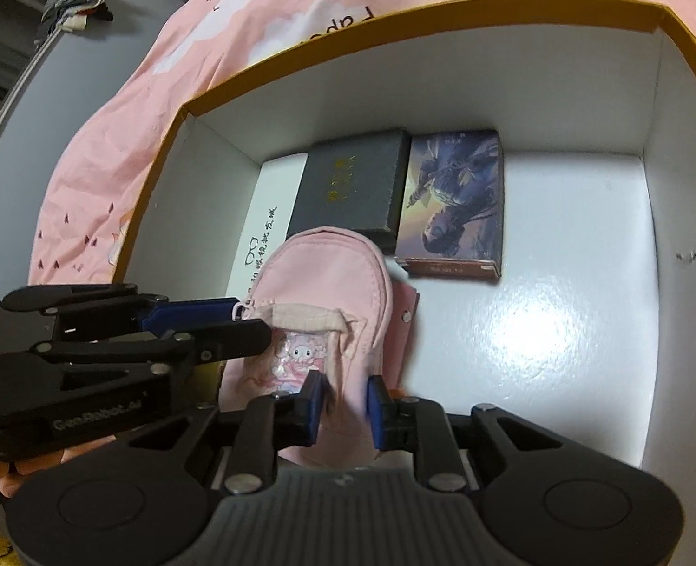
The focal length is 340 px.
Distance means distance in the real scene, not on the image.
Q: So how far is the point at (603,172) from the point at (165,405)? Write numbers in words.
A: Twenty-four centimetres
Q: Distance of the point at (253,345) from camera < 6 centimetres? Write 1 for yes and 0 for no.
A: 0
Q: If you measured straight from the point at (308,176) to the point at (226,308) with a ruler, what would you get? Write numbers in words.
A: Eleven centimetres
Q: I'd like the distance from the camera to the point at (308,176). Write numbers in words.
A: Twenty-three centimetres
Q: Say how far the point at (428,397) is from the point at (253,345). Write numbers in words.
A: Ten centimetres
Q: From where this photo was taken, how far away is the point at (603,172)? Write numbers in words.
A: Sixteen centimetres
